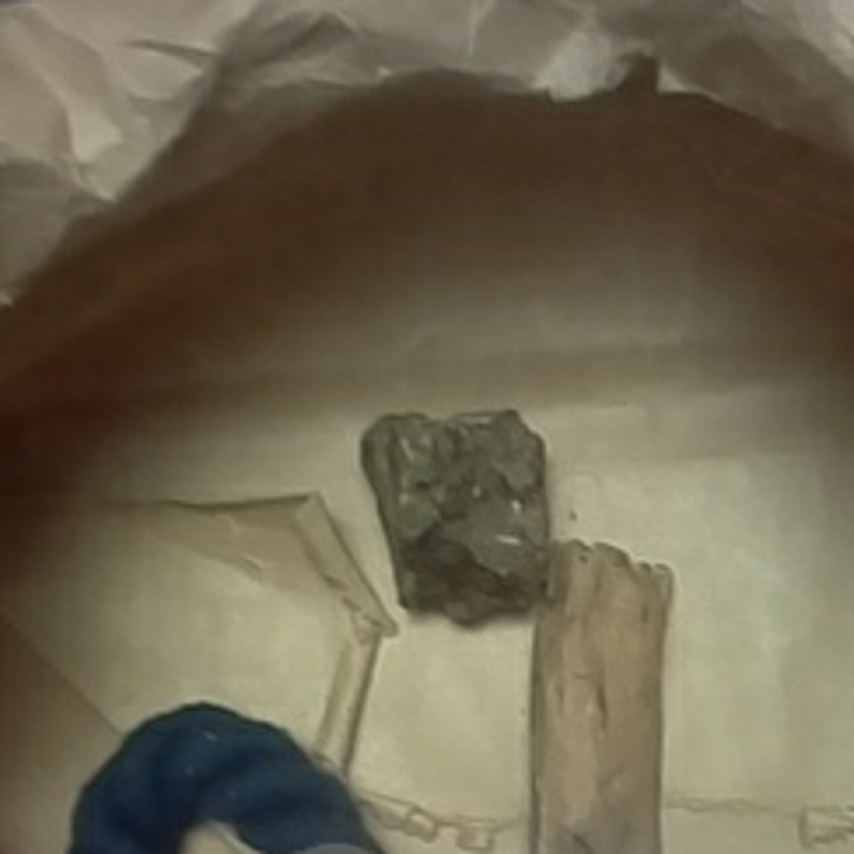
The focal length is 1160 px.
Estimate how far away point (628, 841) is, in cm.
20.0
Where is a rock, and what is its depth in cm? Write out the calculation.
Location: (463, 505)
Edges: (451, 417), (465, 623)
Apparent size = sqrt((465 - 451)^2 + (623 - 417)^2) = 206 px
True size ≈ 3.7 cm
Depth = focal length * true size / apparent size = 1160 * 3.7 / 206 = 20.8 cm
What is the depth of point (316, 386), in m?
0.208
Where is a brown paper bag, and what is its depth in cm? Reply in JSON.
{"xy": [299, 43], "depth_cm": 12.9}
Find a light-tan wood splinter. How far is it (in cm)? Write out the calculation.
Location: (596, 715)
Edges: (531, 740), (664, 746)
Apparent size = sqrt((664 - 531)^2 + (746 - 740)^2) = 133 px
True size ≈ 2.3 cm
Depth = focal length * true size / apparent size = 1160 * 2.3 / 133 = 20.1 cm
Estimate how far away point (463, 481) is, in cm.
20.7
